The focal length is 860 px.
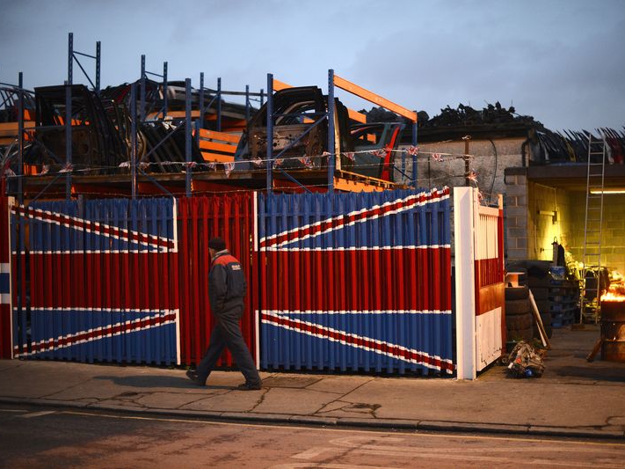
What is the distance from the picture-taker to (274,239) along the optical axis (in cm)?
1203

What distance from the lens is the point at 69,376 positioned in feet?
39.9

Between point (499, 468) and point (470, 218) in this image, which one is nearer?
point (499, 468)

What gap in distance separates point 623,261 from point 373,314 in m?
16.9

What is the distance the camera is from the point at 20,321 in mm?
13566

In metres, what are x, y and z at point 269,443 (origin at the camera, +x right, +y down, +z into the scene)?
(-0.40, 1.96, 8.09)

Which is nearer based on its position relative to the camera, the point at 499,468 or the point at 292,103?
the point at 499,468

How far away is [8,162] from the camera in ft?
62.1

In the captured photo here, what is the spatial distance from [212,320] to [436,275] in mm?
3291

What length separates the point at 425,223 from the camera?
37.0ft

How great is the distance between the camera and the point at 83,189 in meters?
17.9

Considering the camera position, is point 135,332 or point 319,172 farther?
point 319,172

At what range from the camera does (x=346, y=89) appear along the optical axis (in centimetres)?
1504

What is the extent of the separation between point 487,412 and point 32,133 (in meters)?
13.1

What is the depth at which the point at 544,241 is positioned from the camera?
23185 millimetres

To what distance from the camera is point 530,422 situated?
8677mm

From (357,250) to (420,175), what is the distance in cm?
1144

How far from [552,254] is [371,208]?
13.8 metres

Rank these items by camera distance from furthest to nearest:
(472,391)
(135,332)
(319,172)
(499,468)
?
(319,172)
(135,332)
(472,391)
(499,468)

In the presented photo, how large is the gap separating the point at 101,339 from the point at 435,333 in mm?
5080

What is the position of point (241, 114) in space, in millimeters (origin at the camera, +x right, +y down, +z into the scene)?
(-2517, -4227, 30590)

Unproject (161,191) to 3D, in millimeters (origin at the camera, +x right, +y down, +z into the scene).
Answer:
(-3114, -887, 17848)

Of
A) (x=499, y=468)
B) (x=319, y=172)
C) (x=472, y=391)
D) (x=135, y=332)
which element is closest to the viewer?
(x=499, y=468)
